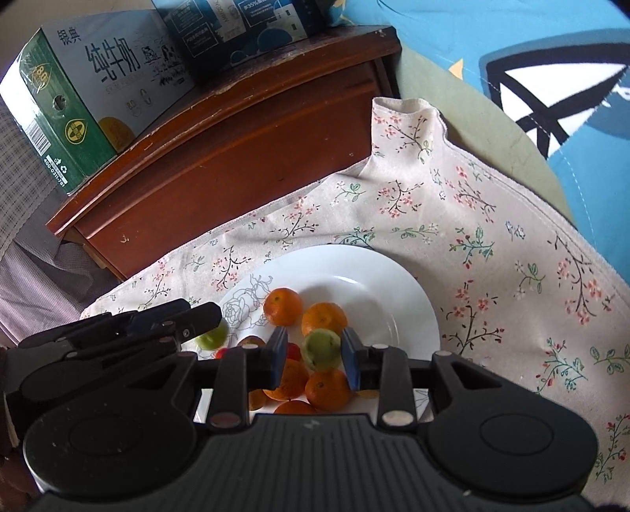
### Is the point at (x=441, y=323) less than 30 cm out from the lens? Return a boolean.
true

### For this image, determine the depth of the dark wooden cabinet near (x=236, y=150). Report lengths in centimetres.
29.7 cm

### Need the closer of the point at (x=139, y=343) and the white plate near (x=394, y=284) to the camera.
the point at (x=139, y=343)

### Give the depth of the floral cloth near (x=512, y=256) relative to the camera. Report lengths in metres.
0.185 m

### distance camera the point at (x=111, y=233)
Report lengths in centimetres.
33.3 cm

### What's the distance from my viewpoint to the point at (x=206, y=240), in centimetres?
36.1 cm

